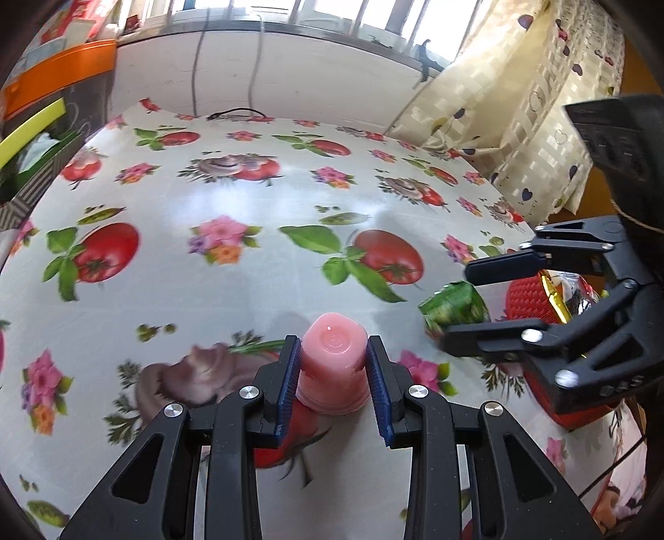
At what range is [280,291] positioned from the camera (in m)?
0.166

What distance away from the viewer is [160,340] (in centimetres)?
12.0

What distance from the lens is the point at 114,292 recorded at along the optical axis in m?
0.126

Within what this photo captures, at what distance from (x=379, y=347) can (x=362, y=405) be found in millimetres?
41

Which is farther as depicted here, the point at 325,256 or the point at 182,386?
the point at 325,256

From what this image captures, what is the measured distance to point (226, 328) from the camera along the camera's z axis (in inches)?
5.44

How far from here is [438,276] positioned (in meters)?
0.222

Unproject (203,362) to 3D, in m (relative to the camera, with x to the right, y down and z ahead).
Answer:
(-0.069, 0.045, 0.121)

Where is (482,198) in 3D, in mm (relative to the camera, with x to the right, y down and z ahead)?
(313, -165, 440)

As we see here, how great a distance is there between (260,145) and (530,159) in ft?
2.791

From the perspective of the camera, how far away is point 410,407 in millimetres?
74

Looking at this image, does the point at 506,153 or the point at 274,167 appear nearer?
the point at 274,167

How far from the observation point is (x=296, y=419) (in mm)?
115

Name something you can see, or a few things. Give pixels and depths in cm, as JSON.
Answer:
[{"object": "desk", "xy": [232, 290], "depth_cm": 15.6}, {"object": "packet", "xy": [454, 305], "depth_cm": 13.5}]

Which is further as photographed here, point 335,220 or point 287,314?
point 335,220

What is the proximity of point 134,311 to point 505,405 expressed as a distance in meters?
0.271

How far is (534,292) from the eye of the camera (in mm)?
178

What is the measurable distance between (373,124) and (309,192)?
42.8 cm
